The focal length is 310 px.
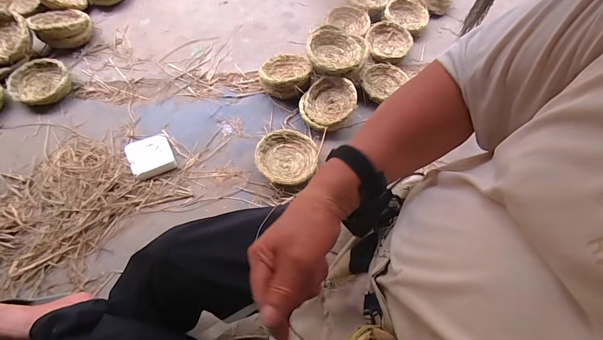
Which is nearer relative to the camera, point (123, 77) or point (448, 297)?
point (448, 297)

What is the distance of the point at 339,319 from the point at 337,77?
826 mm

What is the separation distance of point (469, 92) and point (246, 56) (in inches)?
43.43

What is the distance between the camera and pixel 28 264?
0.820 m

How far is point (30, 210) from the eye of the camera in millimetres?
900

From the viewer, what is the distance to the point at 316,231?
29.6 cm

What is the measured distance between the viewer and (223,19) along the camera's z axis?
1355mm

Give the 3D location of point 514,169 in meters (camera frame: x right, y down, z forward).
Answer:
(0.164, 0.000, 0.239)

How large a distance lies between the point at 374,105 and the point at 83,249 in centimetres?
102.0

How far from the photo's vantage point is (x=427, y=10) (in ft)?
4.418

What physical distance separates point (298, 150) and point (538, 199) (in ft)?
2.667

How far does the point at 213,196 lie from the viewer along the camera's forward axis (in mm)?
945

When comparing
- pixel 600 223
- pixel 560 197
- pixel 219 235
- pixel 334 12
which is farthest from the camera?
pixel 334 12

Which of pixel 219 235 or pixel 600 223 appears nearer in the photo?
pixel 600 223

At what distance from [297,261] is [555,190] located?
20.0cm

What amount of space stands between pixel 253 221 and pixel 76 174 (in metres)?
0.738

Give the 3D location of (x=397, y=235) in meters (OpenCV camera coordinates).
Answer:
(0.107, 0.073, 0.347)

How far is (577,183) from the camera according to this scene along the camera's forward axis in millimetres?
196

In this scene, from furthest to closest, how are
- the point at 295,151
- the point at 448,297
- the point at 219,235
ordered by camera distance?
1. the point at 295,151
2. the point at 219,235
3. the point at 448,297

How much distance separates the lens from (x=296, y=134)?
1.009 metres

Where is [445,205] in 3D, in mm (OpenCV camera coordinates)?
(147, 37, 316)

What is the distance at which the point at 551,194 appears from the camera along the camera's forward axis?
0.207 meters

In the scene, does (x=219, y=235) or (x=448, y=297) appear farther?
(x=219, y=235)
